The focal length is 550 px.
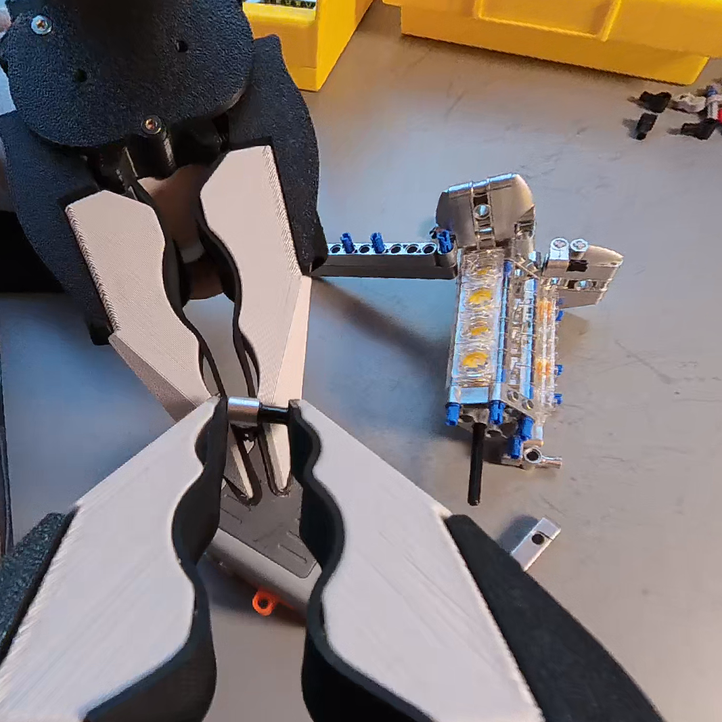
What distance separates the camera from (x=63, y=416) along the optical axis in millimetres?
255

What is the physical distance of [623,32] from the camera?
38.1 centimetres

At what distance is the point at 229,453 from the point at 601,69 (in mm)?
372

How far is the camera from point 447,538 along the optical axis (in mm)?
91

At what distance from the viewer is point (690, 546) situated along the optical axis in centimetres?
23.2

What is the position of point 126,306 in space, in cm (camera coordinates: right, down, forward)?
(-7.0, -1.5, 15.6)

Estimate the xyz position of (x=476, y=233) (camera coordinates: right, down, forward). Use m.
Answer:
(0.046, -0.051, 0.269)

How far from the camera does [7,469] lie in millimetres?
244

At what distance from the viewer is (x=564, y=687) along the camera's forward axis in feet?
0.219

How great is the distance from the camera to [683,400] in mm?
274

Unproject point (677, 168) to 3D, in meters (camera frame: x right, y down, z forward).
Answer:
(0.167, -0.097, 0.364)

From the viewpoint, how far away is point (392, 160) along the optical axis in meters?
0.370

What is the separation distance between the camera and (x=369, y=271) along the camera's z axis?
290 millimetres
